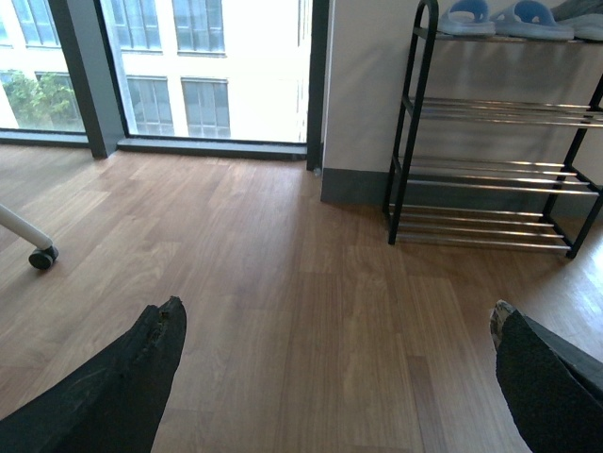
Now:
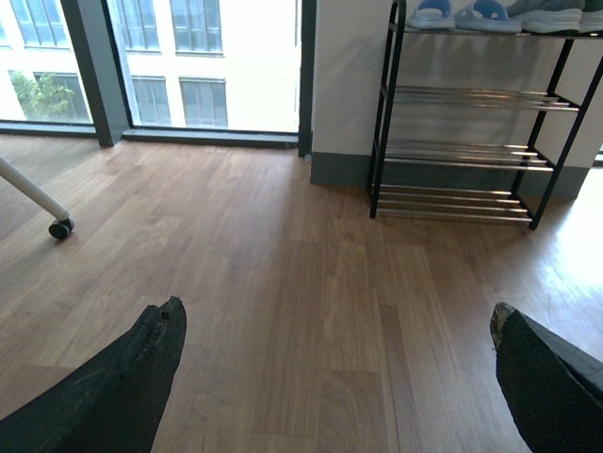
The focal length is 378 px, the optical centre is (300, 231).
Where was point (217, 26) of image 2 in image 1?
[219, 26]
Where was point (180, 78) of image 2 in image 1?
[182, 78]
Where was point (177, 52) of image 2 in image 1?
[179, 52]
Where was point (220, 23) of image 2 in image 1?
[223, 23]
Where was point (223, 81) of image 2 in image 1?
[225, 81]
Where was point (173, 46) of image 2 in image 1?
[175, 46]
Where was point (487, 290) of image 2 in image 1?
hidden
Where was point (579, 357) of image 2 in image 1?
on the gripper
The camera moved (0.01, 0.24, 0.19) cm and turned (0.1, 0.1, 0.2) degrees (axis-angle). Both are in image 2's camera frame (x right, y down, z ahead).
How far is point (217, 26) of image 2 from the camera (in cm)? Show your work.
Match in image 1: (219, 26)
Lens distortion: small
With the camera's turn undone = (219, 26) rotated by (-0.1, -0.1, -0.2) degrees = (218, 27)
Parallax in x = 218 − 217 = 1 px, too small to triangulate
Estimated depth ≈ 157.0 cm
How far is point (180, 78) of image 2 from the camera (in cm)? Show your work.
Match in image 1: (182, 78)
Lens distortion: small
With the camera's turn undone = (182, 78) rotated by (-0.1, -0.1, -0.2) degrees = (181, 79)
Parallax in x = 181 − 180 = 1 px, too small to triangulate
Estimated depth ≈ 168.7 cm
